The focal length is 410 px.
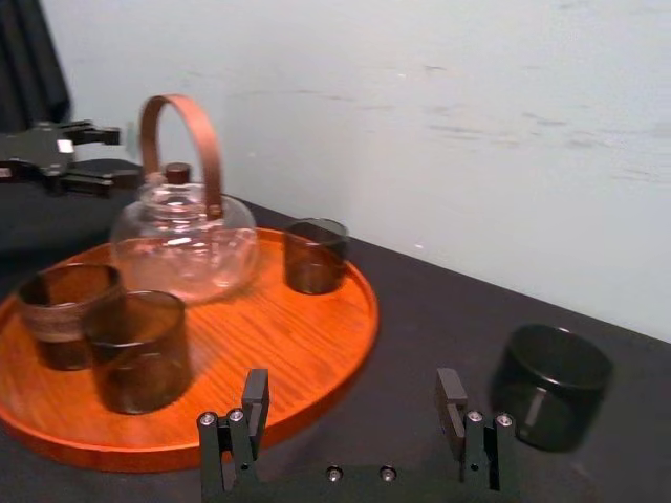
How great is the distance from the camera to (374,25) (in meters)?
0.474

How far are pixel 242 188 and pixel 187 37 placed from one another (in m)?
0.255

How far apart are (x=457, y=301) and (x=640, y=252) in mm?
178

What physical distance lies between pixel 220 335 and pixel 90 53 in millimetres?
793

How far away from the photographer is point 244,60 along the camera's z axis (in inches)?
23.87

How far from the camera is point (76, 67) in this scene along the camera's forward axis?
0.892 meters

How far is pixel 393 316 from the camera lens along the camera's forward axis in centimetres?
40.9

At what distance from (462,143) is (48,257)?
50.2 centimetres

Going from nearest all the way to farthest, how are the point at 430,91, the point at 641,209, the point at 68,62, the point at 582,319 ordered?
the point at 641,209
the point at 582,319
the point at 430,91
the point at 68,62

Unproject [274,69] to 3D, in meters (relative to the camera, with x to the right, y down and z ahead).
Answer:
(-0.090, -0.266, 0.581)

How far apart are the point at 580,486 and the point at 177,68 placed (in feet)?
2.523

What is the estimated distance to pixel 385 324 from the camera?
1.302 feet

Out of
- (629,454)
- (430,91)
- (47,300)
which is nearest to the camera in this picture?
(629,454)

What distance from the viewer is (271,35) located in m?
0.563

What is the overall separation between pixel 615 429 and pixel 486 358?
0.332ft

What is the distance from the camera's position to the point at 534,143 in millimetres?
418

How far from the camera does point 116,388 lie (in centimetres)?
26.7

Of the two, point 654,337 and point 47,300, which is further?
point 654,337

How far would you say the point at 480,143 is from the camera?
0.449 meters

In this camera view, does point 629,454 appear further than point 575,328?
No

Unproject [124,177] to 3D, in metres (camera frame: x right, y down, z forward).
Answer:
(-0.207, -0.078, 0.398)

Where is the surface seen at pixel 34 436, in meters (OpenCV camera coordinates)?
(-0.181, 0.107, 0.244)

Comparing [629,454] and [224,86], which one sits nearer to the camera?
[629,454]
